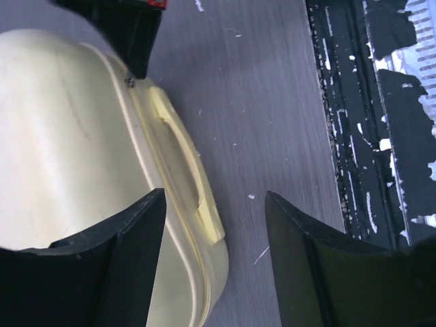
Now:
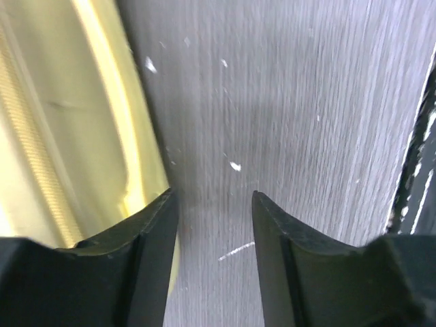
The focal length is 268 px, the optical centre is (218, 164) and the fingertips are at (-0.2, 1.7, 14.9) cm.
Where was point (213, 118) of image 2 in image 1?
[234, 173]
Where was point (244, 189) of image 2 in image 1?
[259, 209]
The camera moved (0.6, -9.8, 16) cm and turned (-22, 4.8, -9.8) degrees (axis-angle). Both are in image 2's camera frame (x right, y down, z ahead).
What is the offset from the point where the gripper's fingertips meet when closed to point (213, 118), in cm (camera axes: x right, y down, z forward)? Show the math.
Match in image 1: (234, 173)
Lens distortion: small
Without the rotation = (234, 173) rotated by (22, -4.8, 9.8) degrees = (219, 67)
Shift in y = 67 - 118 = -51 px
Pixels from centre = 67 - 164 = -97 px
Depth = (focal length * move down - pixels from centre * move ahead) / shift = (268 * (-9.8) - (-97) * 16) / (-51) = (-2626.4 - (-1552)) / (-51) = -1074.4 / (-51) = 21.1 cm
Right of the camera = (x - centre x) * depth / focal length = (213 - 218) * 21.1 / 268 = -0.4 cm
Down from the camera = (y - centre y) * depth / focal length = (118 - 164) * 21.1 / 268 = -3.6 cm
From the fingertips = (right, down, depth) - fingertips = (-0.4, -3.6, 21.1) - (-0.2, 1.7, 14.9) = (-0.2, -5.3, 6.2) cm
Between the fingers? no
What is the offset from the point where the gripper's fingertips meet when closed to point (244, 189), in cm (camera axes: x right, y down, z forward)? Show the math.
Match in image 1: (259, 209)
Lens distortion: small
Without the rotation = (259, 209) rotated by (22, -4.8, 9.8) degrees = (237, 110)
Shift in y = 110 - 189 = -79 px
Pixels from centre = 110 - 164 = -54 px
Depth = (focal length * move down - pixels from centre * move ahead) / shift = (268 * (-9.8) - (-54) * 16) / (-79) = (-2626.4 - (-864)) / (-79) = -1762.4 / (-79) = 22.3 cm
Right of the camera = (x - centre x) * depth / focal length = (244 - 218) * 22.3 / 268 = 2.2 cm
Down from the camera = (y - centre y) * depth / focal length = (189 - 164) * 22.3 / 268 = 2.1 cm
From the fingertips = (right, down, depth) - fingertips = (2.2, 2.1, 22.3) - (-0.2, 1.7, 14.9) = (2.4, 0.4, 7.4) cm
Between the fingers? no
